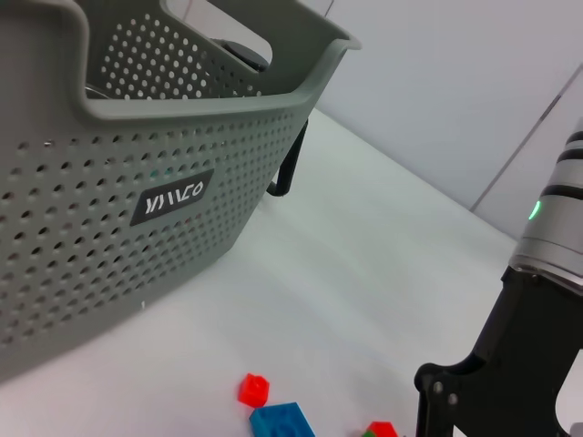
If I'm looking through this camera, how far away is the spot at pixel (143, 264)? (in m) about 0.298 meters
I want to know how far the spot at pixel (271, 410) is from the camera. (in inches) about 12.7 inches
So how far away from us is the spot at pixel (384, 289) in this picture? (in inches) about 21.0 inches
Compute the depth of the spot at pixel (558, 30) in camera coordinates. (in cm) about 80.2 centimeters
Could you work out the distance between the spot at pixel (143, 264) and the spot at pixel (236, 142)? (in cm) about 8.3 centimeters
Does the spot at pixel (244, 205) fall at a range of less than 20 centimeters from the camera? no
